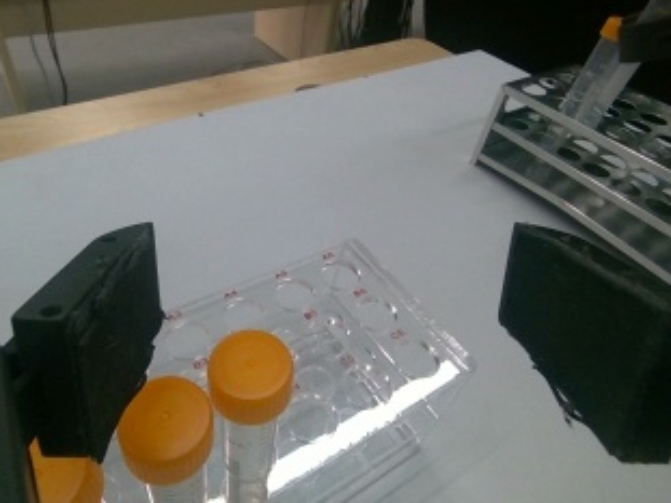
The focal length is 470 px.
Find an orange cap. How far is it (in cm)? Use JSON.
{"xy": [249, 372], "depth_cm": 11.0}
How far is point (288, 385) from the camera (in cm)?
11.0
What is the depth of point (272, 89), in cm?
51.8
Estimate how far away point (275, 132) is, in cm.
41.4
